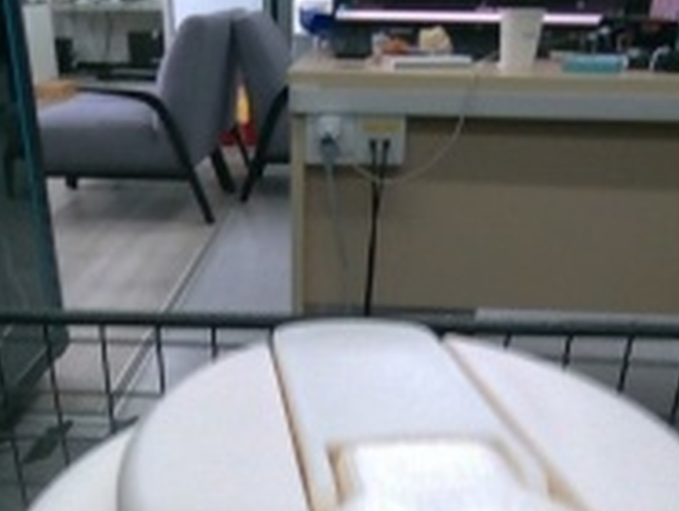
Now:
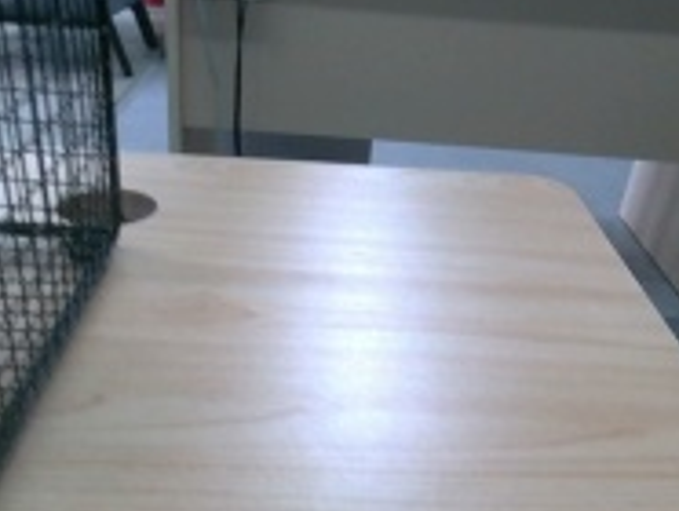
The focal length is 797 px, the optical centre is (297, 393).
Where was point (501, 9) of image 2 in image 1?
[651, 176]
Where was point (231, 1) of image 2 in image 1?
[364, 183]
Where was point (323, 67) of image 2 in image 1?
[459, 240]
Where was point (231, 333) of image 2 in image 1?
out of view
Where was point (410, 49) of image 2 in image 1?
[553, 219]
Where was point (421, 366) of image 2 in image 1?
out of view
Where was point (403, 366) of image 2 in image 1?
out of view
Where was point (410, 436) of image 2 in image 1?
out of view
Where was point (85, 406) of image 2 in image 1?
out of view
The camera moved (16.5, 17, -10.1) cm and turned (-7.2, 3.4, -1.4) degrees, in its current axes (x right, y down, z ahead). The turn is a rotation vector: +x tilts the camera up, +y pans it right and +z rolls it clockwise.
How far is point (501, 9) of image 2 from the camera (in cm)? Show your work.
Same point in image 1: (651, 176)
Lens distortion: small
With the camera's turn undone = (651, 176) rotated by (7.2, -3.4, 1.4) degrees = (616, 79)
Shift in x = 616 - 501 = 115 px
Pixels from centre = 616 - 297 = 319 px
Depth = (focal length * move right - pixels from centre * move ahead) / shift = (797 * 16.5 - 319 * (-10.1)) / 115 = (13150.5 - (-3221.9)) / 115 = 16372.4 / 115 = 142.4 cm
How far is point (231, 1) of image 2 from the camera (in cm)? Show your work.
Same point in image 1: (364, 183)
Lens distortion: small
With the camera's turn undone = (364, 183) rotated by (7.2, -3.4, 1.4) degrees = (325, 74)
Shift in x = 325 - 231 = 94 px
Pixels from centre = 325 - 297 = 28 px
Depth = (focal length * move right - pixels from centre * move ahead) / shift = (797 * 16.5 - 28 * (-10.1)) / 94 = (13150.5 - (-282.8)) / 94 = 13433.3 / 94 = 142.9 cm
